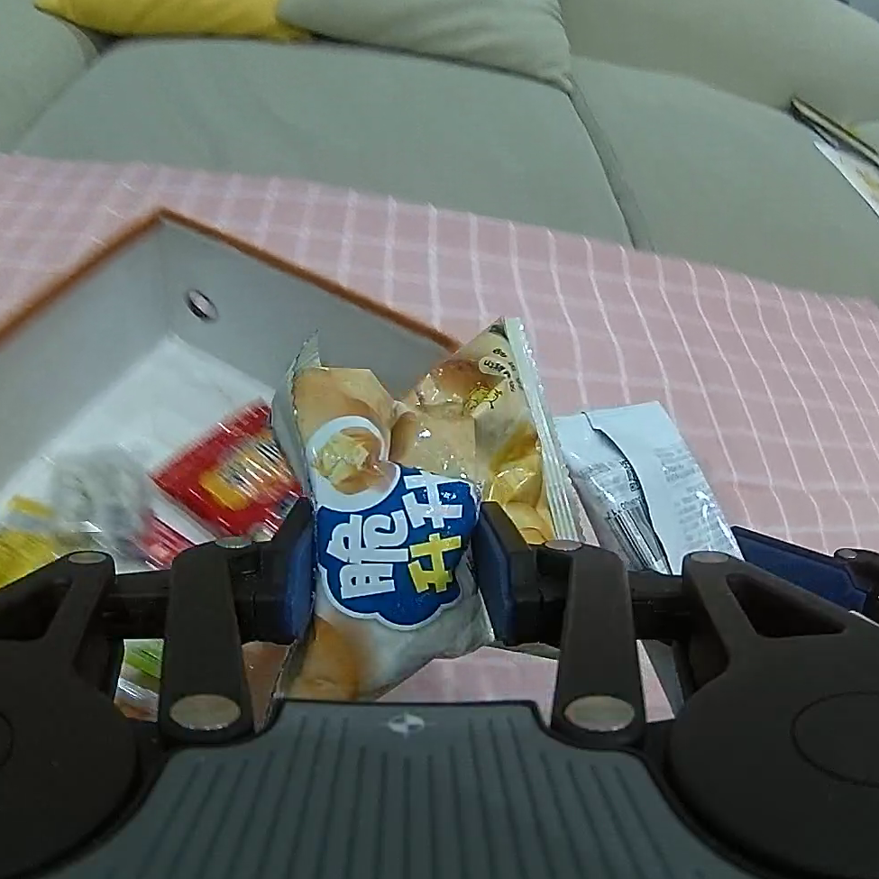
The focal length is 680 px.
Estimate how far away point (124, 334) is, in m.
0.411
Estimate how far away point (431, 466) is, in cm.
14.2
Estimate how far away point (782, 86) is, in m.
1.159
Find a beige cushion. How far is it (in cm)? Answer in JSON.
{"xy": [389, 123], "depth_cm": 74.1}
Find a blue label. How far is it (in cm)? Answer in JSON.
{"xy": [389, 563], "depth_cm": 12.6}
